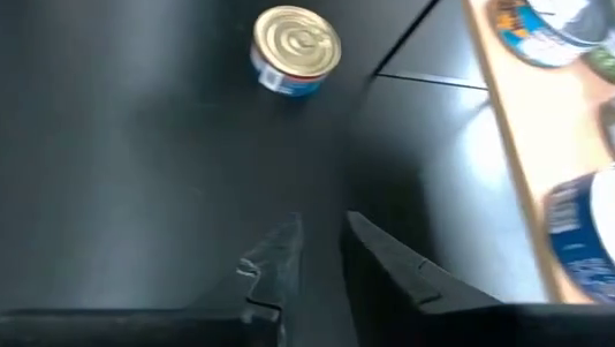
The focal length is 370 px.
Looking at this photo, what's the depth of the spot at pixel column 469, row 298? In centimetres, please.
Maybe 6.2 centimetres.

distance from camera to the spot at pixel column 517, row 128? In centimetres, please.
That's 27.0 centimetres.

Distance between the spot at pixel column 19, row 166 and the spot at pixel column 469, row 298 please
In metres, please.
Close to 0.343 metres.

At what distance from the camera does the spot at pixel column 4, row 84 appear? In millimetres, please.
I'd say 306 millimetres.

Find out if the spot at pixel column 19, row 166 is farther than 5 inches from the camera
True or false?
true

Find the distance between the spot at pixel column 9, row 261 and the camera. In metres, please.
About 0.265 metres.

